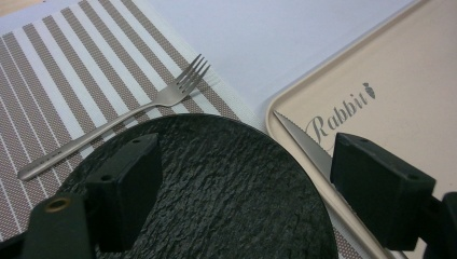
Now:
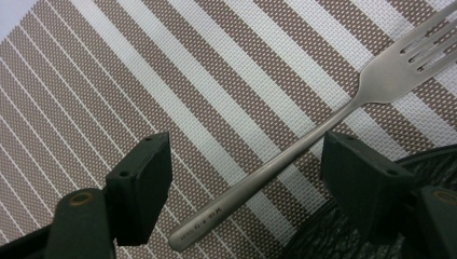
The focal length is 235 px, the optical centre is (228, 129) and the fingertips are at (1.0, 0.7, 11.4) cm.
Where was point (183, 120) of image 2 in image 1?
[54, 96]
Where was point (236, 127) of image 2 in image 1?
[85, 105]
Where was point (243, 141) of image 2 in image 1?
[86, 113]
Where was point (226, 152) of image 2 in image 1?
[75, 118]
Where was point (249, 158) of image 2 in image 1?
[88, 123]
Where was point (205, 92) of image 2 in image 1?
[72, 83]
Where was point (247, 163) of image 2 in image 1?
[86, 126]
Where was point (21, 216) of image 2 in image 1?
out of view
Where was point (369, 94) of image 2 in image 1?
[160, 101]
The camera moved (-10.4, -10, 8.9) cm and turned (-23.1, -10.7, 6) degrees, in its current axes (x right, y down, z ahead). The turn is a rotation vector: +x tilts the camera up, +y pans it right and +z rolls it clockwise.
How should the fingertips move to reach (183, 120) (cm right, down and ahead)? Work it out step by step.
Match in image 1: (54, 96)
Lens distortion: small
Corrected for the turn = (54, 96) rotated by (23.1, 10.7, -6) degrees = (91, 16)
Shift in y = 16 - 120 = -104 px
Pixels from centre = 16 - 129 = -113 px
Depth = (focal length * move down - pixels from centre * move ahead) / shift = (235 * (-10) - (-113) * 8.9) / (-104) = (-2350 - (-1005.7)) / (-104) = -1344.3 / (-104) = 12.9 cm
Right of the camera = (x - centre x) * depth / focal length = (183 - 228) * 12.9 / 235 = -2.5 cm
Down from the camera = (y - centre y) * depth / focal length = (120 - 129) * 12.9 / 235 = -0.5 cm
From the fingertips = (right, down, depth) - fingertips = (-2.5, -0.5, 12.9) - (1.0, 0.7, 11.4) = (-3.5, -1.2, 1.5) cm
Between the fingers? no
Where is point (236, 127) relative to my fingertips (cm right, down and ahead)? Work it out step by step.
Match in image 1: (85, 105)
Lens distortion: small
Corrected for the turn = (85, 105) rotated by (23.1, 10.7, -6) degrees = (121, 21)
Shift in x = 121 - 236 = -115 px
Pixels from centre = 121 - 228 = -107 px
Depth = (focal length * move right - pixels from centre * move ahead) / shift = (235 * (-10.4) - (-107) * 8.9) / (-115) = (-2444 - (-952.3)) / (-115) = -1491.7 / (-115) = 13.0 cm
Right of the camera = (x - centre x) * depth / focal length = (236 - 228) * 13.0 / 235 = 0.4 cm
Down from the camera = (y - centre y) * depth / focal length = (127 - 129) * 13.0 / 235 = -0.1 cm
From the fingertips = (right, down, depth) - fingertips = (0.4, -0.1, 13.0) - (1.0, 0.7, 11.4) = (-0.6, -0.8, 1.6) cm
Between the fingers? no
